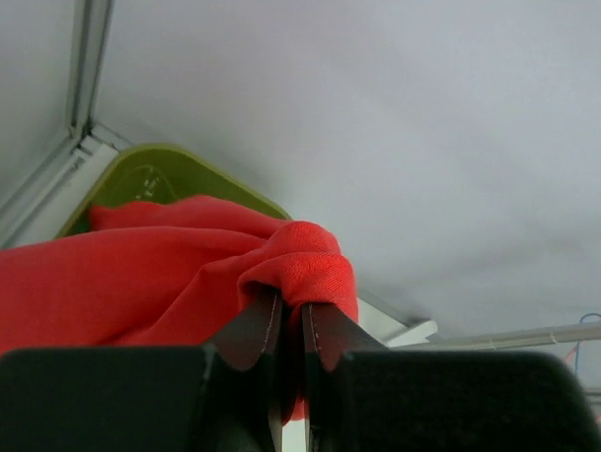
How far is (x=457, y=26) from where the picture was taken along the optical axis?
1.196 feet

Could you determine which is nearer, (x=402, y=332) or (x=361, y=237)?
(x=361, y=237)

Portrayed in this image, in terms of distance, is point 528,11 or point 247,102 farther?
point 247,102

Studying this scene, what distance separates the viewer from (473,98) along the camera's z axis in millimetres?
417

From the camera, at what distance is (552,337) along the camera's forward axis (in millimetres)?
487

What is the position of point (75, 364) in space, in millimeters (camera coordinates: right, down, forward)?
(-20, 12, 33)

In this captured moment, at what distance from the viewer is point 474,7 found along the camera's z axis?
13.75 inches

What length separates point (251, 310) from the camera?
0.10 meters

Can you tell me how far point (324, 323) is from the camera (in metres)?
0.09

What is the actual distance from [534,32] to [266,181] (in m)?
0.40

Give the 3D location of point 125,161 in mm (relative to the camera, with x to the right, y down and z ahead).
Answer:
(-208, -76, 456)

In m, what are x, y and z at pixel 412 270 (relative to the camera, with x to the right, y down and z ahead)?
(0.206, 0.081, 0.709)

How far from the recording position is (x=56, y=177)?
558 millimetres

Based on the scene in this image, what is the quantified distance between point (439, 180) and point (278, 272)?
1.499ft

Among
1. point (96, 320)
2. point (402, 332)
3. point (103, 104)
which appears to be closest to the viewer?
point (96, 320)

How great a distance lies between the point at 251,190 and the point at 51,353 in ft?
1.63

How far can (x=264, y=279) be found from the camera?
124 millimetres

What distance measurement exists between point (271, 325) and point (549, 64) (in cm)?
41.3

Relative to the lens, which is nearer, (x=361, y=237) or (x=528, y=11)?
(x=528, y=11)

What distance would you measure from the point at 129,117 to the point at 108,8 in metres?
0.17

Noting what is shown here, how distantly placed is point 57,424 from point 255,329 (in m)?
0.06

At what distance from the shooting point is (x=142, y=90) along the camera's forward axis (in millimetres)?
541

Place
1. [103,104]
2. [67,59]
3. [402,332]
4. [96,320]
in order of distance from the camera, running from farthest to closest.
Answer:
[402,332] > [103,104] > [67,59] > [96,320]
